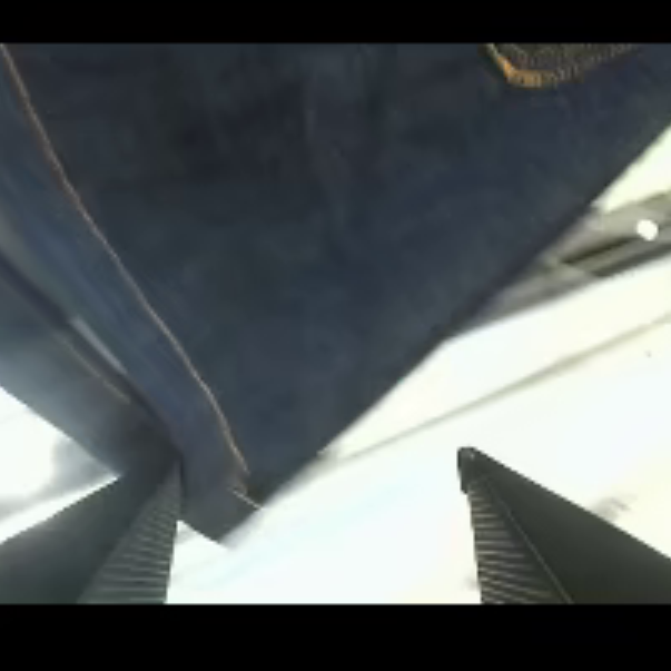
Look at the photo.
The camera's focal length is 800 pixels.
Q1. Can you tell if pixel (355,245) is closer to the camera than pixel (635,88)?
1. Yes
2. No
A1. 1

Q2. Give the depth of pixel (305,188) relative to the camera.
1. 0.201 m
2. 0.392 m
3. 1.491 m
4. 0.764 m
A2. 1

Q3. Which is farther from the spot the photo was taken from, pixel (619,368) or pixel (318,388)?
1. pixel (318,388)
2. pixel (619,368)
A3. 2

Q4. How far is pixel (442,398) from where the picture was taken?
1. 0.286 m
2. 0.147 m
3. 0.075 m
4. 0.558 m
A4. 1

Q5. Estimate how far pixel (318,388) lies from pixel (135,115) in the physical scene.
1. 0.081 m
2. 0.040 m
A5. 1

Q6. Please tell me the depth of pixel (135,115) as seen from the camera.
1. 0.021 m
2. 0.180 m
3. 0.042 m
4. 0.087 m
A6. 2

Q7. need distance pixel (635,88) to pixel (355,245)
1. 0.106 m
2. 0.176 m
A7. 1

